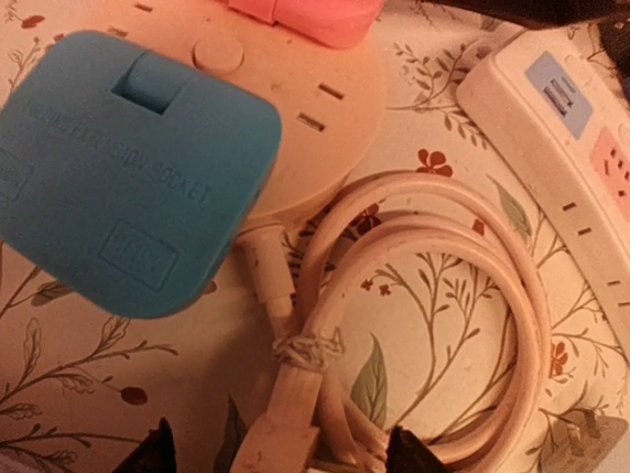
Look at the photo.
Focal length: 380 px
Turning the picture 90 degrees anticlockwise into portrait, which half would hold the flowered table cover located at <61, 383>, the top or bottom?
bottom
If one arm comes in from the left edge of the photo and another from the right, which arm is nearer to the flowered table cover located at <61, 383>, left or right?
left
